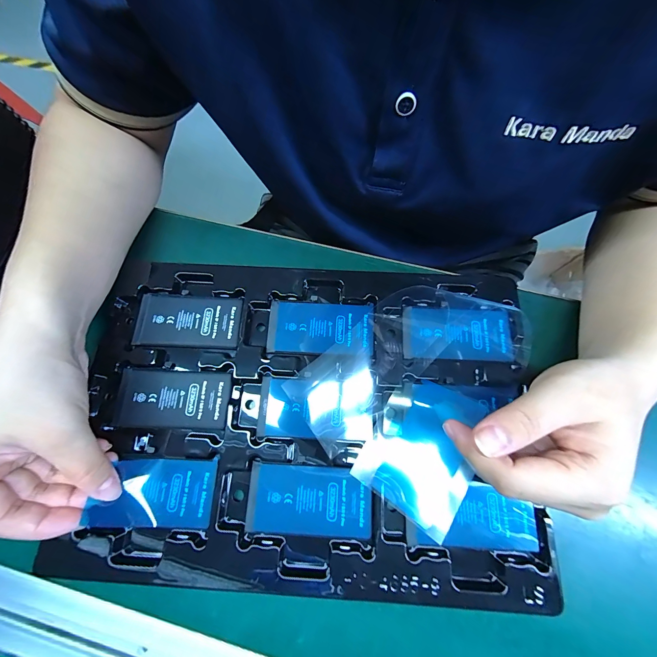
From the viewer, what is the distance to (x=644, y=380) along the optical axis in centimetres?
17.1

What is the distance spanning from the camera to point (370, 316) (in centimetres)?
25.3

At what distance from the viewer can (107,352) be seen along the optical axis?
0.805ft

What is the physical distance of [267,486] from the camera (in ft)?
0.704

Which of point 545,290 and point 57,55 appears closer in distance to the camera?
point 57,55

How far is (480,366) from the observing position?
0.780 feet

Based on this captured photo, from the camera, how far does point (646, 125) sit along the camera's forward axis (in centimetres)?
17.2

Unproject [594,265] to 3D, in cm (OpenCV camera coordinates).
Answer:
(22.5, -5.3, 25.9)

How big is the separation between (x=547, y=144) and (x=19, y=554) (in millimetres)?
457

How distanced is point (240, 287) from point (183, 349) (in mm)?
68

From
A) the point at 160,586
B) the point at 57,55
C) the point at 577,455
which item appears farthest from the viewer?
the point at 57,55

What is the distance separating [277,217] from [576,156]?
0.992 ft

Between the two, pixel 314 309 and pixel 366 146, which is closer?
pixel 366 146

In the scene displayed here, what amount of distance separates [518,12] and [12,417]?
0.323 m

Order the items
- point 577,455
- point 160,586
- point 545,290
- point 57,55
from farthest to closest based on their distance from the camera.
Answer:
point 545,290, point 57,55, point 160,586, point 577,455

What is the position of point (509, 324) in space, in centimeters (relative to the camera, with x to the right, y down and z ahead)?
(14.5, -0.3, 24.7)

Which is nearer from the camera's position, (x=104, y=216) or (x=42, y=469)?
(x=42, y=469)

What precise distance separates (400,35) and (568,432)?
21.4cm

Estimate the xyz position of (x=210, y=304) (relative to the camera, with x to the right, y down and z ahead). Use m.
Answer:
(-0.098, -0.020, 0.256)

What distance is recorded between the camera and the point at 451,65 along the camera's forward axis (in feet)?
0.530

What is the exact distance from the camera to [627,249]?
0.240 metres

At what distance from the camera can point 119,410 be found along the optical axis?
0.762ft

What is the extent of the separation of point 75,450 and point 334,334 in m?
0.180
